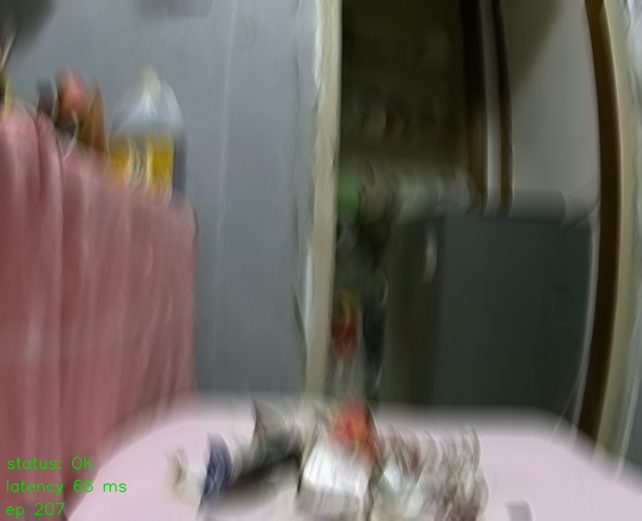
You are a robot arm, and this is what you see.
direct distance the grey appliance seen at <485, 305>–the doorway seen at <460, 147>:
1.14m.
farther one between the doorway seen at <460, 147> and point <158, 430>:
The doorway seen at <460, 147>.
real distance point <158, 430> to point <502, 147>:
2.03m.
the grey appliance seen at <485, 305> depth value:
1.33m.
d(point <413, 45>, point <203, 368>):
1.94m.
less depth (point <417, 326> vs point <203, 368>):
Point <203, 368>.
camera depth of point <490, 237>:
1.34m.
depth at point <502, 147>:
2.10m.
